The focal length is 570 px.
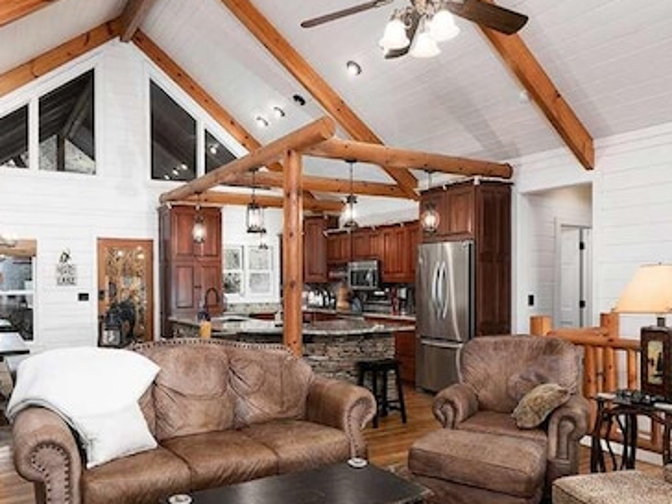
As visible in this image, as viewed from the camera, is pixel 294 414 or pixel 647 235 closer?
pixel 294 414

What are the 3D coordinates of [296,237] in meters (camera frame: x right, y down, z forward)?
(-0.38, -0.12, 5.11)

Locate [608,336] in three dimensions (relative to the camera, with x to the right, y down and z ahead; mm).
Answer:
(2125, 685, 4688)

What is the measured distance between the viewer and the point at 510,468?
3.10 meters

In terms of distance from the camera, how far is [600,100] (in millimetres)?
5524

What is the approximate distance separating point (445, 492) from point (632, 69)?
385 cm

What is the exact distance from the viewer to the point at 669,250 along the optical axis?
5432mm

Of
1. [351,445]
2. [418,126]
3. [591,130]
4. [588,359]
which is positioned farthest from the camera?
[418,126]

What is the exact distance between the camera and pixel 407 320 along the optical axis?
809cm

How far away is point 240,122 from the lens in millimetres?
9103

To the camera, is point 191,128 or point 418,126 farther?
point 191,128

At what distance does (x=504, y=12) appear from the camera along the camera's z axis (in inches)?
134

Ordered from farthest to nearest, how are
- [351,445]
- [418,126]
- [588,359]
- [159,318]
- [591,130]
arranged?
[159,318]
[418,126]
[591,130]
[588,359]
[351,445]

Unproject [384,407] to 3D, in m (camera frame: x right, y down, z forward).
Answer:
(0.48, 1.61, 5.83)

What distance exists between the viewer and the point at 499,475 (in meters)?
3.12

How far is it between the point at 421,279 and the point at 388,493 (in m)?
4.87

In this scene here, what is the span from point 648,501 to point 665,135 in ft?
13.0

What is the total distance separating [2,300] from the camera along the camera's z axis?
7409 millimetres

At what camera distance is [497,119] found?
637 centimetres

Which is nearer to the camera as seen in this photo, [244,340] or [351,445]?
[351,445]

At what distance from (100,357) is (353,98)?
16.3 ft

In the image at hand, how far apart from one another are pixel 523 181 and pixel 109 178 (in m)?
5.70

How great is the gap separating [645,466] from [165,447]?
11.7 ft
